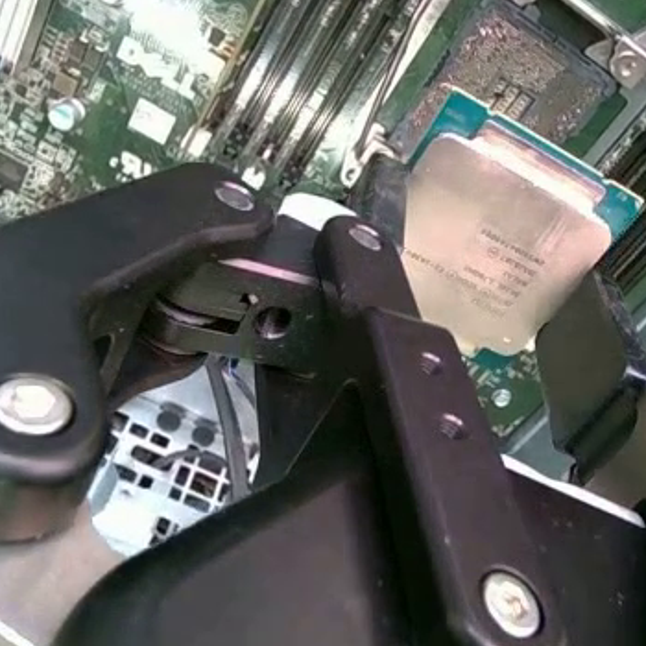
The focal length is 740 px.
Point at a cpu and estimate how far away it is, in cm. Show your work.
Position in the image: (508, 244)
Edges: (405, 183), (572, 285)
Apparent size = √((572 - 405)² + (285 - 183)²) = 196 px
Actual size ≈ 4.1 cm
Distance = focal length · actual size / apparent size = 740 · 4.1 / 196 = 15.5 cm
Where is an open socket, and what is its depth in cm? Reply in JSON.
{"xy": [526, 58], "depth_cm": 22.9}
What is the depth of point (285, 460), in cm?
9.7
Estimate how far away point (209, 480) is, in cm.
32.4
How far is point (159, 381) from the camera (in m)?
0.099
